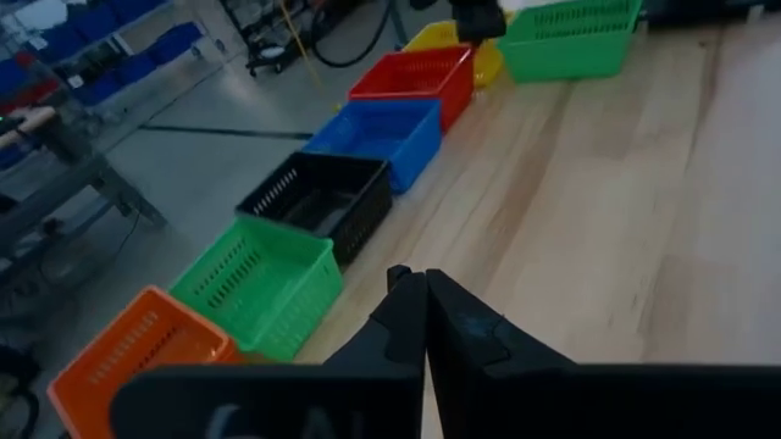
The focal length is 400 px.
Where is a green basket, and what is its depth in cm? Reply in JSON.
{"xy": [565, 42], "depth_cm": 47.9}
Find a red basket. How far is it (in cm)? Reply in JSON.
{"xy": [427, 73], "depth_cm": 59.5}
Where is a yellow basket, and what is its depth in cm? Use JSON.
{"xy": [435, 37], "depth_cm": 67.2}
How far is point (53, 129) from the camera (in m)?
2.244
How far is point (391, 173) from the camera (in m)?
0.433
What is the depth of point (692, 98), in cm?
40.3
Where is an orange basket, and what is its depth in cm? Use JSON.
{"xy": [159, 334], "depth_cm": 39.2}
